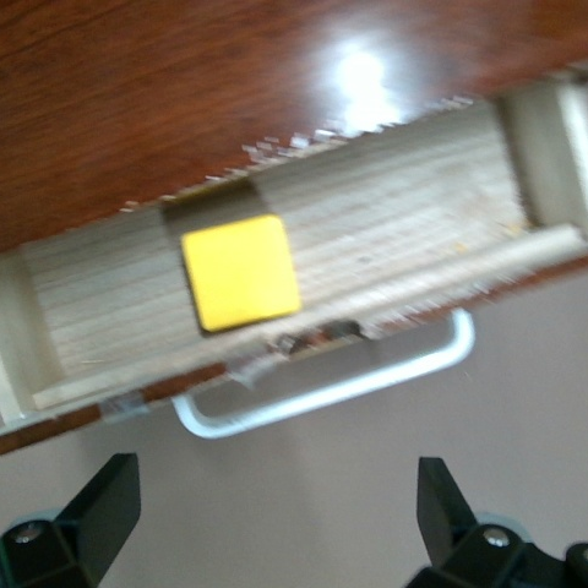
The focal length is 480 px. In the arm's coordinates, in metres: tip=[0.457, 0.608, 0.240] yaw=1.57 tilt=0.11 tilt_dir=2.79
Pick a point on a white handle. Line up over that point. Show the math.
White handle: pixel (211, 428)
Where the gripper would land: (286, 405)
Offset right in the picture ≈ -0.040 m
Offset up in the picture ≈ -0.010 m
Picture right, in the arm's axes = (cos(yaw), sin(yaw)) = (cos(1.57), sin(1.57)) = (0.001, 1.000)
Picture up, in the arm's axes = (-sin(yaw), cos(yaw)) = (-1.000, 0.001)
Move = offset right × picture right + offset up × picture up = -0.040 × (0.001, 1.000) + (-0.010) × (-1.000, 0.001) = (0.010, -0.040) m
New position = tip + move = (0.457, 0.608) + (0.010, -0.040) = (0.467, 0.568) m
Distance to move = √(0.010² + (-0.040)²) = 0.041 m
Lined up before the move (within 0.02 m)? 0.041 ≥ 0.02, so no
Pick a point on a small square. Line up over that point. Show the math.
Small square: pixel (239, 262)
Where the gripper would land: (286, 405)
Offset right in the picture ≈ -0.021 m
Offset up in the picture ≈ 0.076 m
Picture right, in the arm's axes = (cos(yaw), sin(yaw)) = (cos(1.57), sin(1.57)) = (0.001, 1.000)
Picture up, in the arm's axes = (-sin(yaw), cos(yaw)) = (-1.000, 0.001)
Move = offset right × picture right + offset up × picture up = -0.021 × (0.001, 1.000) + 0.076 × (-1.000, 0.001) = (-0.076, -0.021) m
New position = tip + move = (0.457, 0.608) + (-0.076, -0.021) = (0.381, 0.587) m
Distance to move = √((-0.076)² + (-0.021)²) = 0.079 m
Lined up before the move (within 0.02 m)? 0.079 ≥ 0.02, so no
